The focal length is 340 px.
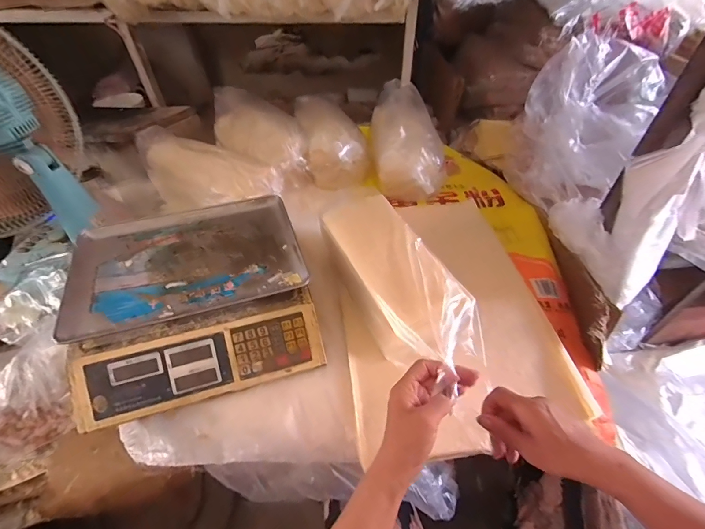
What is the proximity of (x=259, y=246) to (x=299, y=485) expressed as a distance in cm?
35.9

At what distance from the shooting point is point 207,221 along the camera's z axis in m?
0.62

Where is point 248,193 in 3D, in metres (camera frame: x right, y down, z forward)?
(-0.201, -0.137, 0.665)

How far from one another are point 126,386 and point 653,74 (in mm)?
1275

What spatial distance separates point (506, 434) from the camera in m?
0.37

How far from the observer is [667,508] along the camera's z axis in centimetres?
30.4

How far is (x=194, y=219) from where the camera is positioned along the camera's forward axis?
0.62m

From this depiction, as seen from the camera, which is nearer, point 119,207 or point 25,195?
point 25,195

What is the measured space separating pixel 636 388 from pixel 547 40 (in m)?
0.94

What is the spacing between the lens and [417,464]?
1.090ft

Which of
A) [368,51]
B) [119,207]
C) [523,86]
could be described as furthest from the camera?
[368,51]

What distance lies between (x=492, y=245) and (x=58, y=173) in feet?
2.71

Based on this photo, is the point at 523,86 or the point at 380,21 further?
the point at 523,86

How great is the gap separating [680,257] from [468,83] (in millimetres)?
717

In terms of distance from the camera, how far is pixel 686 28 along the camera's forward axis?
1037 mm

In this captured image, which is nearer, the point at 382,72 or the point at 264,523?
the point at 264,523

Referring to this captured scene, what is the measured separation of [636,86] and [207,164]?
3.401ft

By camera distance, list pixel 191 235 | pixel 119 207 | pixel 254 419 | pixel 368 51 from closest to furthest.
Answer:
pixel 254 419
pixel 191 235
pixel 119 207
pixel 368 51

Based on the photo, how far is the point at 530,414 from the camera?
360 millimetres

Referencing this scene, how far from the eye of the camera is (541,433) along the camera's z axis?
350 millimetres

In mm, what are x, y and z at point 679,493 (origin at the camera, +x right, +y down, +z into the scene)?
(302, 212, 318)

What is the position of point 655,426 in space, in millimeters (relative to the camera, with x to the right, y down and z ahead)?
(512, 272, 581)

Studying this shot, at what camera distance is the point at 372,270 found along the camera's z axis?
503mm
